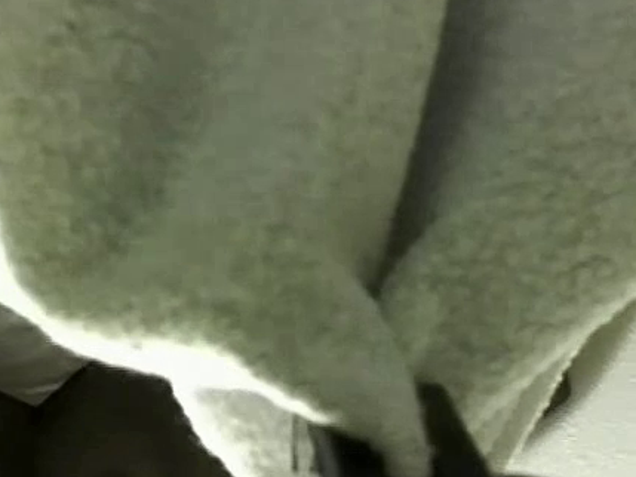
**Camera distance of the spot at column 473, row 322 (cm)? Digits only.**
15.7

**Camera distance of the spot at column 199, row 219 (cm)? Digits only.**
14.9

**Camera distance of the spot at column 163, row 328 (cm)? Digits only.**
14.3

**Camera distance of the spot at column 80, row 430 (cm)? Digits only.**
142.5

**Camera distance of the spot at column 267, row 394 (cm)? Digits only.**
14.2

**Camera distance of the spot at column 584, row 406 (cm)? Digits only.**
122.5

